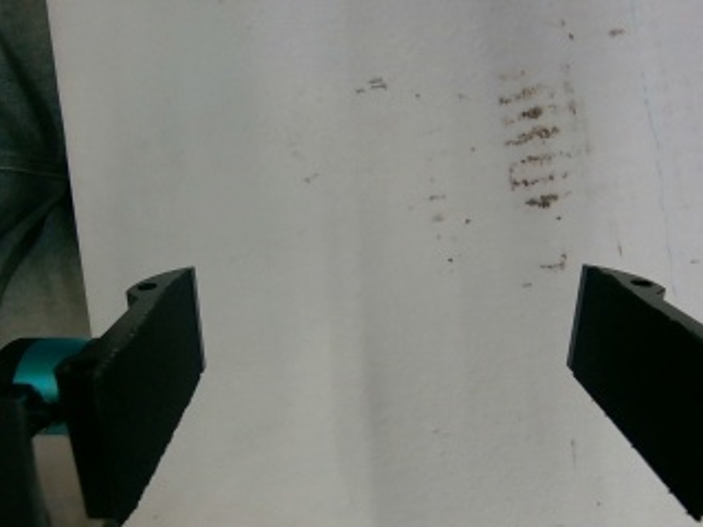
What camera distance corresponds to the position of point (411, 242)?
245mm

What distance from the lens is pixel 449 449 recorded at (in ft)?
0.798

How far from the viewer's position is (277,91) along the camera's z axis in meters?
0.244

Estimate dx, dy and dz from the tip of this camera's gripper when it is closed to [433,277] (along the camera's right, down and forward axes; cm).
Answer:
(3.7, 0.1, 13.2)

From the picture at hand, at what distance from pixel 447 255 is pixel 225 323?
0.387 ft

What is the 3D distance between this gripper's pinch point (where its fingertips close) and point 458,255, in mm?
142

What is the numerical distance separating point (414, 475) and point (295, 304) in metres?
0.105

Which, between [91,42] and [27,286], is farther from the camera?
[27,286]

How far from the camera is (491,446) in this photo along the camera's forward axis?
0.800 ft

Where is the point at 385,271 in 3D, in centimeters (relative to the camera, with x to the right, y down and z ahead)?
(1.7, 0.4, 24.4)

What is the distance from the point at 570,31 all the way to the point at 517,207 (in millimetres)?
95

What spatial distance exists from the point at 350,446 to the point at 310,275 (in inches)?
3.50

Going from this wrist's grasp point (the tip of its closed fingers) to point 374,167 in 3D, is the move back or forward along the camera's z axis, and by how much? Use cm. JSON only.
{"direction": "forward", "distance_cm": 13.2}

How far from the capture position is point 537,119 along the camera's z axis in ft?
0.810

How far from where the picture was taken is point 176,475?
23.7cm

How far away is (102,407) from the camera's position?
65 millimetres

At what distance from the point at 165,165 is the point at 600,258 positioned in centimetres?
22.8

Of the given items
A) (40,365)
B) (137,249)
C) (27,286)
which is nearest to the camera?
(40,365)

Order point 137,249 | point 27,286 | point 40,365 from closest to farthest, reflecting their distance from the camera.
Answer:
point 40,365 < point 137,249 < point 27,286

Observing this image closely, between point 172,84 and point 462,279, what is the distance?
0.589 ft

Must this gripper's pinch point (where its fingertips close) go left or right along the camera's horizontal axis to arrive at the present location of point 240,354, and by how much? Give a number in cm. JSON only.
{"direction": "left", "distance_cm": 6.1}

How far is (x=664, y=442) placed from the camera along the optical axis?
3.17 inches

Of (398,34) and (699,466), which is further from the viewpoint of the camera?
(398,34)

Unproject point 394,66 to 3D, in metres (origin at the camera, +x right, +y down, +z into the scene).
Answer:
(0.022, -0.101, 0.245)

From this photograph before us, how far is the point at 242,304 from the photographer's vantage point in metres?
0.241

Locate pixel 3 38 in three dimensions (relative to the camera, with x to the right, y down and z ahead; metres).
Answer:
(-0.264, -0.171, 0.350)

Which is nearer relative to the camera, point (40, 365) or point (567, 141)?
point (40, 365)
